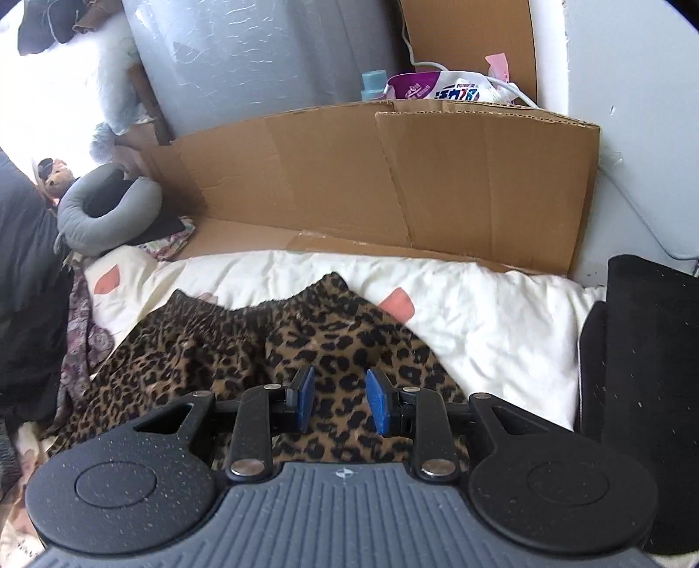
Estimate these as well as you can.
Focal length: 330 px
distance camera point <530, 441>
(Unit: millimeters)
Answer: Its depth is about 63 millimeters.
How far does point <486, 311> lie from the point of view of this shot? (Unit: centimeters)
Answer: It's 33.5 centimeters away.
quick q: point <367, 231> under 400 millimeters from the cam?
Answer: No
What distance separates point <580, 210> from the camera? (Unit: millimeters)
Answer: About 268 millimeters from the camera.
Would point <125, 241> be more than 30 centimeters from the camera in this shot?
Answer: Yes
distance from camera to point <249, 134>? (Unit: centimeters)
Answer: Maybe 46.1 centimeters.
